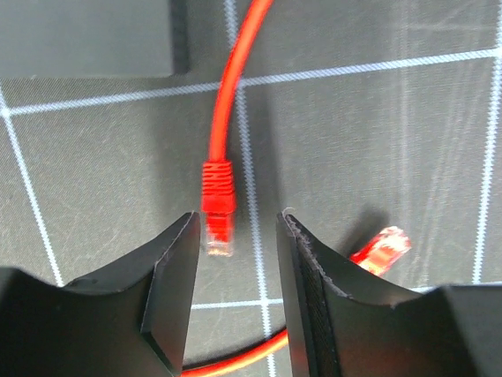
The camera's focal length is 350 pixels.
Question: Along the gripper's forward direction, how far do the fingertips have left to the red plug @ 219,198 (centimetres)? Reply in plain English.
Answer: To be level with the red plug @ 219,198, the gripper must still advance 0.6cm.

